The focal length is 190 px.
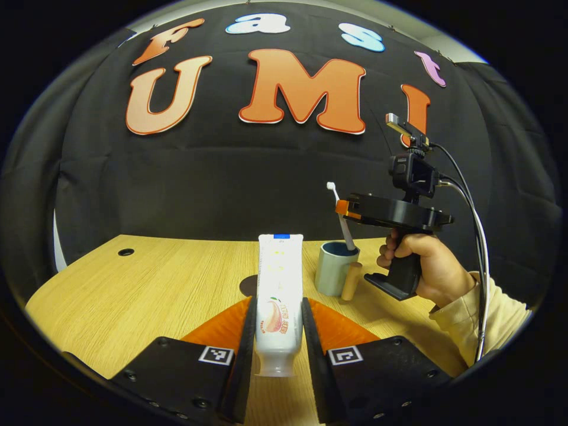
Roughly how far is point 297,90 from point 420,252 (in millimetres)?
529

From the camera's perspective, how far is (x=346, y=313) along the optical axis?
0.281 meters

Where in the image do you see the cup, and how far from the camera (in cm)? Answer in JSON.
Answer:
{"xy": [335, 267], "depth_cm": 31.9}

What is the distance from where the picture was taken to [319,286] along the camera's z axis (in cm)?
34.9

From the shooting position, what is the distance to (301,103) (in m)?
0.450

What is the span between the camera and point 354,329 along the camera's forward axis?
0.279ft

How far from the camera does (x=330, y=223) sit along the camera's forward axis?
0.613 m

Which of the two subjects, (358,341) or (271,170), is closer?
(358,341)

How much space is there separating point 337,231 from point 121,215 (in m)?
0.775

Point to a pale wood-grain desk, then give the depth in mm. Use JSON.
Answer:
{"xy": [161, 284], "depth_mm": 313}

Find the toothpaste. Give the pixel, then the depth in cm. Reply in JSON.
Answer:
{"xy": [279, 296], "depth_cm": 12.6}

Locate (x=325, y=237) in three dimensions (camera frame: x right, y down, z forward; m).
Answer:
(0.141, 0.095, 0.632)

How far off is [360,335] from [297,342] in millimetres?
46

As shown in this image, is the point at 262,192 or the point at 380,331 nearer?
the point at 380,331

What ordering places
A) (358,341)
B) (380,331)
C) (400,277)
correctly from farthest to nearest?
(380,331) → (400,277) → (358,341)

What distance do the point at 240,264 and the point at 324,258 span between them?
217 millimetres

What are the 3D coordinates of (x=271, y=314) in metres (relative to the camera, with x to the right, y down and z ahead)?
(-0.008, 0.080, 0.114)

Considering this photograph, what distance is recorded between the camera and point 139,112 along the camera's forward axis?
0.382 meters

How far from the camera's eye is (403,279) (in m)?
0.189

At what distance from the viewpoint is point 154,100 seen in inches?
14.89
